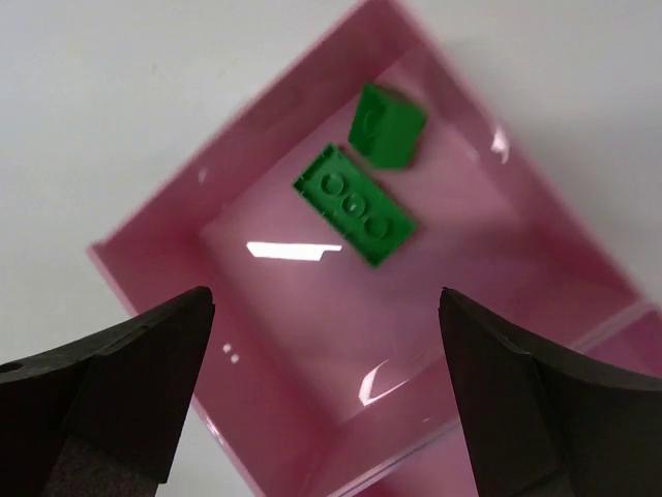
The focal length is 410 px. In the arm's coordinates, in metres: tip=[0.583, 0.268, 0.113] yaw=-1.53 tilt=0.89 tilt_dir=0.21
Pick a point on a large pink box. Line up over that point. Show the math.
Large pink box: at (325, 392)
Spot straight below the gripper: (360, 280)
Error right in the picture ~ -0.021 m
Error up in the picture ~ -0.066 m
Picture right, in the arm's axes = (cos(yaw), sin(yaw)) = (cos(-1.53), sin(-1.53)) = (0.041, -0.999)
Picture up, in the arm's axes = (-sin(yaw), cos(yaw)) = (0.999, 0.041)
Move = error right * picture right + error up * picture up = -0.021 * (0.041, -0.999) + (-0.066) * (0.999, 0.041) = (-0.067, 0.018) m
Target = tip + move = (0.583, 0.268) + (-0.067, 0.018) = (0.516, 0.286) m
Length of the move = sqrt((-0.067)**2 + 0.018**2) = 0.069 m
Lined up before moving (within 0.02 m)? 0.069 >= 0.02, so no
